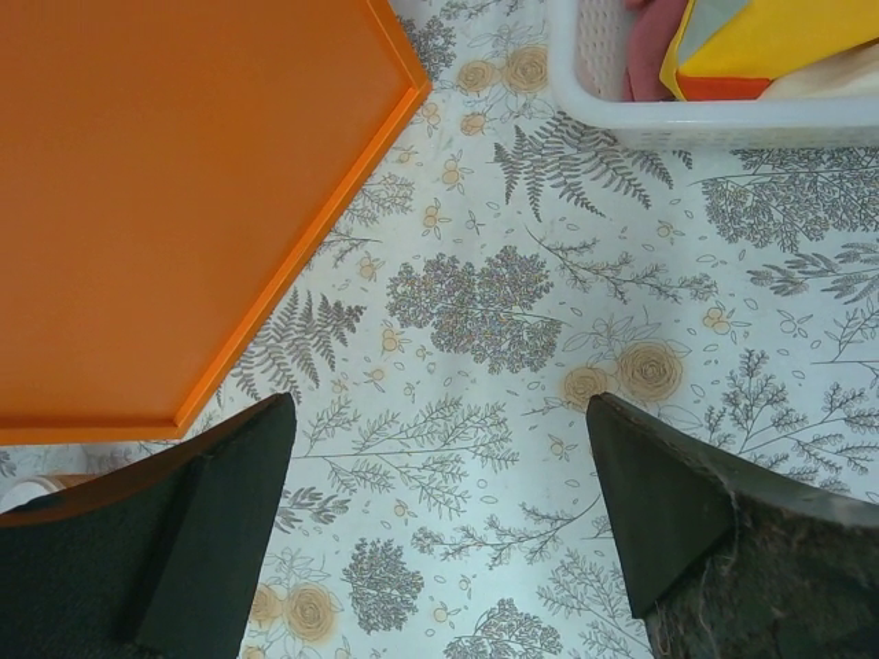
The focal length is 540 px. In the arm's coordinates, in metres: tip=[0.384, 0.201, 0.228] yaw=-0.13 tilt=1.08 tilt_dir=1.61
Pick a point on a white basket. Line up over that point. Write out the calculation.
White basket: at (587, 28)
Going straight down, the gripper lands at: (542, 422)
Offset right in the picture ≈ 0.043 m
Offset up in the picture ≈ 0.217 m
Picture right, in the arm's axes = (cos(yaw), sin(yaw)) = (cos(-0.13), sin(-0.13)) = (0.992, -0.130)
Picture up, in the arm's axes = (-sin(yaw), cos(yaw)) = (0.130, 0.992)
Move = offset right × picture right + offset up × picture up = 0.043 × (0.992, -0.130) + 0.217 × (0.130, 0.992) = (0.071, 0.210) m
Goal = tip + move = (0.384, 0.201) + (0.071, 0.210) = (0.455, 0.411) m
Length of the move = √(0.071² + 0.210²) = 0.222 m
Lined up to begin with (within 0.02 m)? 0.222 ≥ 0.02, so no
